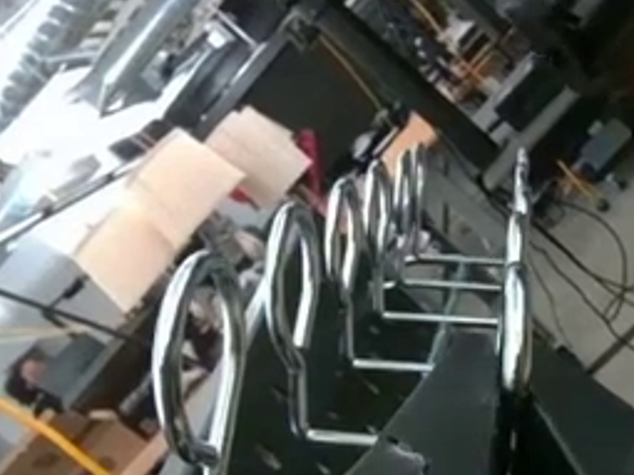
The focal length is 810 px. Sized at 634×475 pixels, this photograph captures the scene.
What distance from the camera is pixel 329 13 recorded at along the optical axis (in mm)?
1011

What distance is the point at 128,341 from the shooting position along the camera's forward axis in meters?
2.37

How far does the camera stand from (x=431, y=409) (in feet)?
0.26

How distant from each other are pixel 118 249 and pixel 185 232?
180 mm

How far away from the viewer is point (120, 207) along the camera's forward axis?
2153 millimetres

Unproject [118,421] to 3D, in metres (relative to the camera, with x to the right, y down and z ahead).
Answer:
(-0.586, 0.554, 2.544)

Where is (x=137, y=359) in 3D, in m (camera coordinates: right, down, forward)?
(-0.503, 0.350, 2.423)

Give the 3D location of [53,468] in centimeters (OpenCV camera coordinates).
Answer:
(-76.9, 68.7, 253.1)

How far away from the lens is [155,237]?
83.44 inches

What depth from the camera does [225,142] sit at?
86.69 inches

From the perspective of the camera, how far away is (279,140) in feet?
7.55

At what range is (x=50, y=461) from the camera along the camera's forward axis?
8.294 feet

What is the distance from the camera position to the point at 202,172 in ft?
6.92
